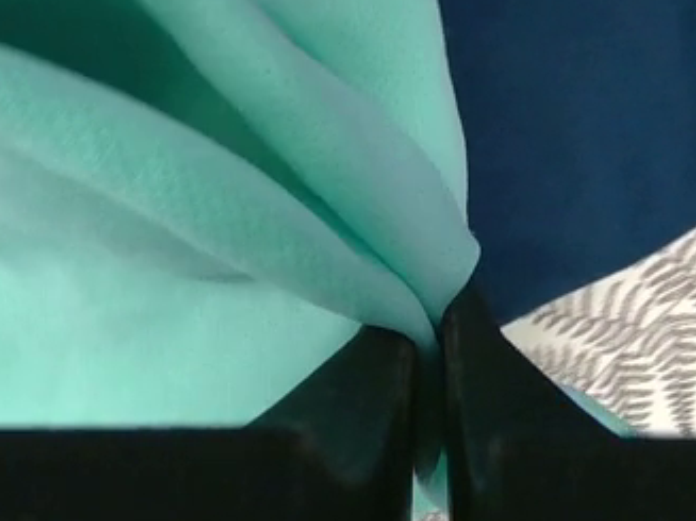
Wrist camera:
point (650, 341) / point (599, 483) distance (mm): 276
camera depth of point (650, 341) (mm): 290
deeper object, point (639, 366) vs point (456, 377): point (639, 366)
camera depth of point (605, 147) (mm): 219
